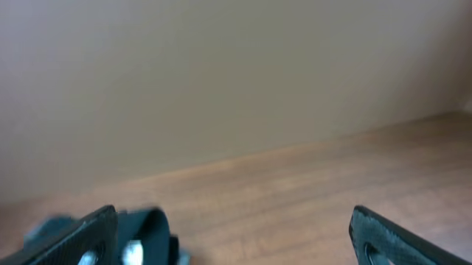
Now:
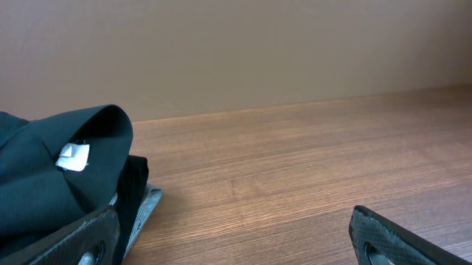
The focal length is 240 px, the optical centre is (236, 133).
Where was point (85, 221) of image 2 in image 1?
on the gripper
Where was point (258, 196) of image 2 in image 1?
[263, 255]
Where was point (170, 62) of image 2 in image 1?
[184, 127]
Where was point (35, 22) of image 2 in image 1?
[75, 111]
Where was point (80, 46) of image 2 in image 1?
[110, 124]
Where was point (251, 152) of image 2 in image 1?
[256, 207]
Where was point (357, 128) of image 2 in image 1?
[345, 175]
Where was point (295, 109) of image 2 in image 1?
[293, 153]
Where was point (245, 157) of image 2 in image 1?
[251, 213]
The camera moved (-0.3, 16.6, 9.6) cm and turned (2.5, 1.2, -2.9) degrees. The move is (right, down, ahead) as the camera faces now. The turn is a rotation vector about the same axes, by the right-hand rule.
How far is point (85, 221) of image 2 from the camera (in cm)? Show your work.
In image 1: it moves with the camera, so can't triangulate
Depth by eye ≈ 7.6 cm
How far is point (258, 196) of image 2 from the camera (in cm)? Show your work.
In image 1: (263, 255)
Lens distortion: small
Without the rotation = (263, 255) rotated by (-2.5, -1.2, 2.9) degrees = (252, 269)
Disparity in y = 269 − 196 = 73 px
Pixels from centre = 269 − 133 = 136 px
Depth = (focal length × move down − pixels from centre × move ahead) / disparity = (240 × 16.6 − 136 × 9.6) / 73 = (3984 − 1305.6) / 73 = 2678.4 / 73 = 36.7 cm
